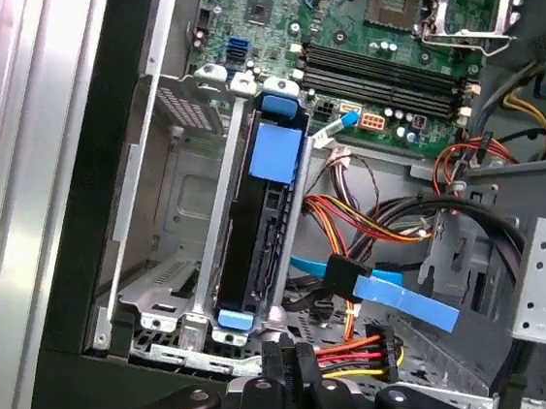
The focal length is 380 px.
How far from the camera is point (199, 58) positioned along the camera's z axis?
319mm

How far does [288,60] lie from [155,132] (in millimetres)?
130

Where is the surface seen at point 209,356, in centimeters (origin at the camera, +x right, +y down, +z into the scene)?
(-2.9, 7.0, 17.4)

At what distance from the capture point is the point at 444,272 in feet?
0.96

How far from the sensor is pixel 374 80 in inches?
12.80

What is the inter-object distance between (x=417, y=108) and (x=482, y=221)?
0.372 feet

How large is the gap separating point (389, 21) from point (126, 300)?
0.30 m

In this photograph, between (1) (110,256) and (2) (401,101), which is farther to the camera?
(2) (401,101)

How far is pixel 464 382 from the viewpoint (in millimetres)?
214

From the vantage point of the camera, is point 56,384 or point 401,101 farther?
point 401,101

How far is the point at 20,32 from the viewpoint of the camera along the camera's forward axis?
327 millimetres

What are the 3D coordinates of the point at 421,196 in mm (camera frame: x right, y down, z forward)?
(111, -6, 289)

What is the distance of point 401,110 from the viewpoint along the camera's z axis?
32.7cm

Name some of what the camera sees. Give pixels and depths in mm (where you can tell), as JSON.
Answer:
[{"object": "bundled cables", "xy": [367, 345]}, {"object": "disk", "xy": [261, 227], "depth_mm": 189}]

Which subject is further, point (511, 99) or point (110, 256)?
point (511, 99)

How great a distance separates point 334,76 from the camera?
0.32 metres

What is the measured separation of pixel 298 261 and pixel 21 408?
0.989 feet

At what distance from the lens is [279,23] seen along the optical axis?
1.060 feet
